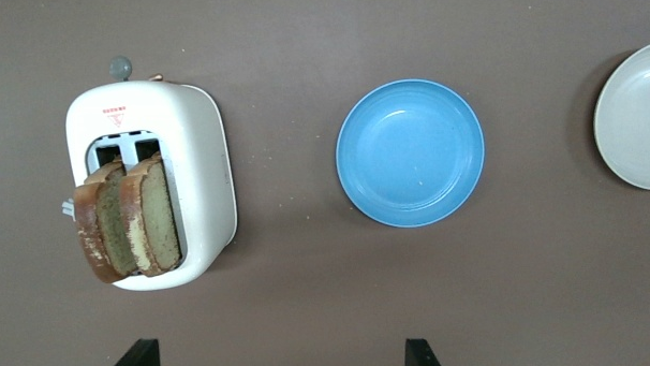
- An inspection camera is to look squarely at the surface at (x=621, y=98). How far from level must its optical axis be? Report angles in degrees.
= 87
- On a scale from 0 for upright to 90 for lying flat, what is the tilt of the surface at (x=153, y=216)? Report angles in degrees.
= 3
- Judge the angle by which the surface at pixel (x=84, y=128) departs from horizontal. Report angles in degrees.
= 2
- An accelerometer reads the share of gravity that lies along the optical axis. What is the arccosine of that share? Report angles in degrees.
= 9
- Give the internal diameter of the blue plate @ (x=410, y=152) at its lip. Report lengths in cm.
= 19
